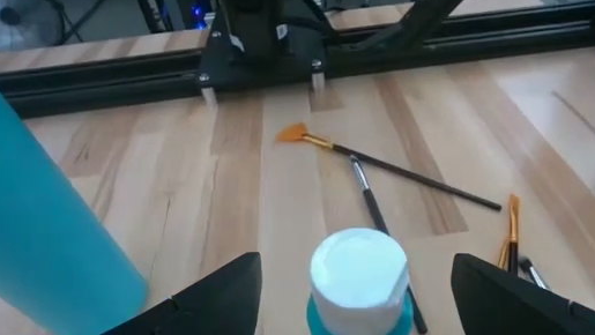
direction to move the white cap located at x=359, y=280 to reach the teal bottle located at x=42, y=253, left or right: left
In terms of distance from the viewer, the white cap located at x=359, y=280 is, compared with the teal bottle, closer.
